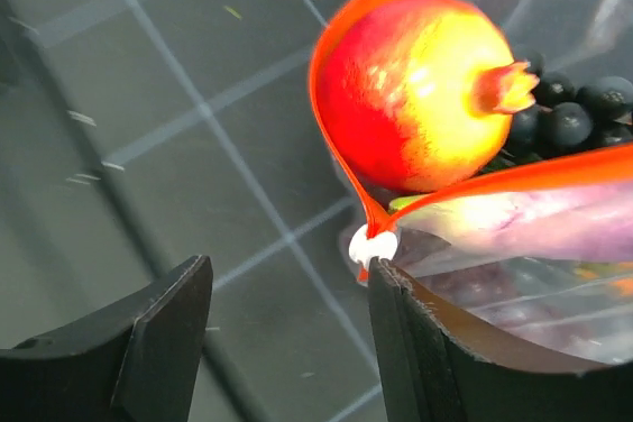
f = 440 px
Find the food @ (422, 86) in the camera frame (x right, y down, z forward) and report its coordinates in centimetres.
(4.1, -4.3, 14.2)
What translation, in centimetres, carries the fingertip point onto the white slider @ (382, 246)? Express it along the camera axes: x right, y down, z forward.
(3.3, -0.8, 0.4)
